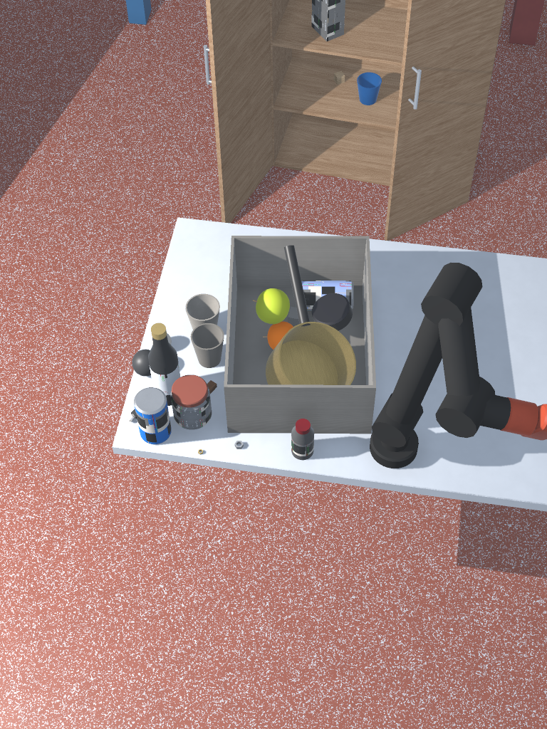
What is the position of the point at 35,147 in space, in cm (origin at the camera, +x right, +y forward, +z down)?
(-85.0, 400.6, -77.6)

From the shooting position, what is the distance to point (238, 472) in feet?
10.559

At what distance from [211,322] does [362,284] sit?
1.208 ft

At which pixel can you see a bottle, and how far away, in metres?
(163, 362), 2.274 metres

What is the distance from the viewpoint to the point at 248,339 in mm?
2491

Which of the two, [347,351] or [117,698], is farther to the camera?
[117,698]

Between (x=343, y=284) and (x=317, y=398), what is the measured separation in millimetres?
355

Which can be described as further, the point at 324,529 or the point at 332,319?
the point at 324,529

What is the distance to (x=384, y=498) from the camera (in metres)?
3.163

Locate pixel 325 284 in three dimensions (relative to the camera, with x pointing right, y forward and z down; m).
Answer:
(0.116, 2.491, -0.178)

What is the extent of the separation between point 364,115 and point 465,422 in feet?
6.656

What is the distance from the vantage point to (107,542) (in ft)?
10.153

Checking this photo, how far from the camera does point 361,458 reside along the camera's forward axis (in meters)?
2.313

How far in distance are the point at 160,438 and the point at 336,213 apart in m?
1.683

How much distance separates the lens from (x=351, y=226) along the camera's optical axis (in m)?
3.765

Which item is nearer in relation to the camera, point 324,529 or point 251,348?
point 251,348

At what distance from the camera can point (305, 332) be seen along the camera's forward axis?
2.380m

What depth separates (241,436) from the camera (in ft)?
7.700
